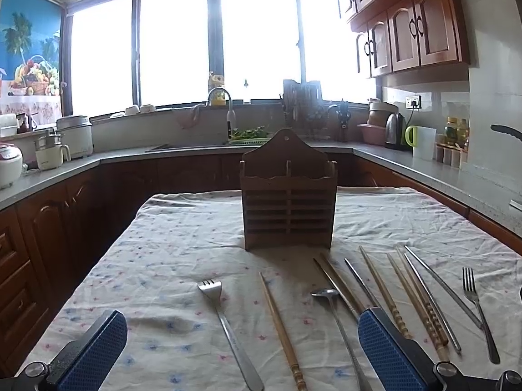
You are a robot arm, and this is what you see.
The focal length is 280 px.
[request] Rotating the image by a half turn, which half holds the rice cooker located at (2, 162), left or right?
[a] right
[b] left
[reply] [a] right
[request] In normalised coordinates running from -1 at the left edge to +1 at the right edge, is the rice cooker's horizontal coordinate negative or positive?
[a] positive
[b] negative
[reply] [b] negative
